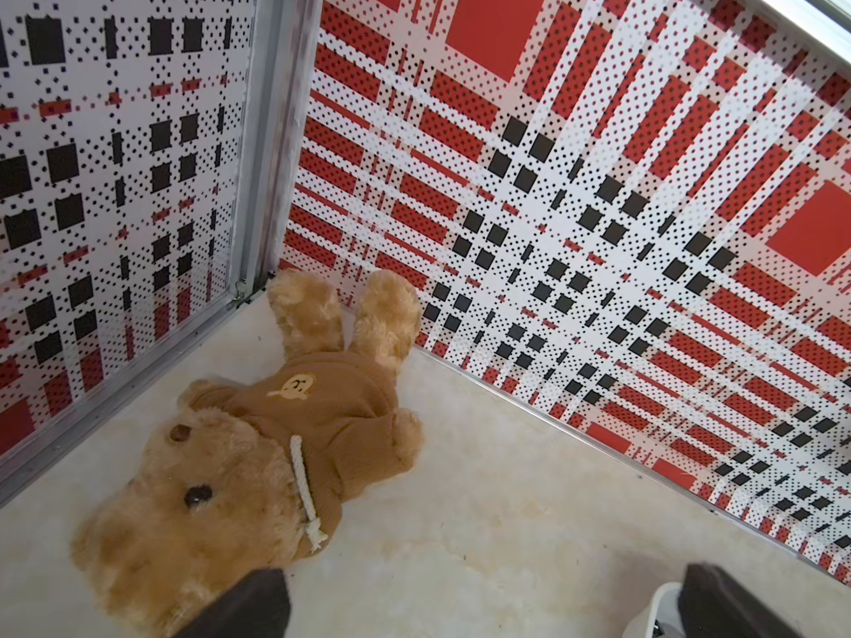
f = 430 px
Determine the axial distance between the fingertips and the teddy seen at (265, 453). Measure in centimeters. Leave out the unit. 15.7
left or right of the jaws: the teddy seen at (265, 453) left
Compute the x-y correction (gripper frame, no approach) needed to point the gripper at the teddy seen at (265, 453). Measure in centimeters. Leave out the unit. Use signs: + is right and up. [-13.9, -9.7]
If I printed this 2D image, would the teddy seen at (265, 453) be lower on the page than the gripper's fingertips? no
